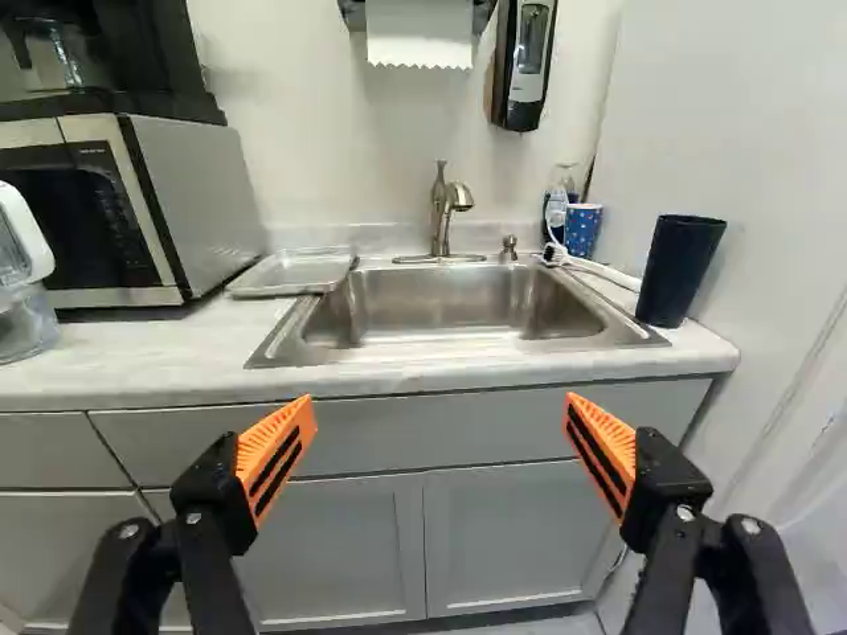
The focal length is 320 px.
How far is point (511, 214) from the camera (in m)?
0.945
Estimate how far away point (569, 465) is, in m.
0.542
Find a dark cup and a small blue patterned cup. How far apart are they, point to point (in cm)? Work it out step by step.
Dark cup: pixel (686, 241), depth ≈ 45.3 cm
Small blue patterned cup: pixel (584, 217), depth ≈ 78.1 cm
Gap across the image ≈ 15.1 cm
Depth gap = 78.1 - 45.3 = 32.8 cm
Straight-line distance = sqrt(gap across the image^2 + depth gap^2) = sqrt(15.1^2 + 32.8^2) = 36.1 cm
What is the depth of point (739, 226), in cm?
45.6
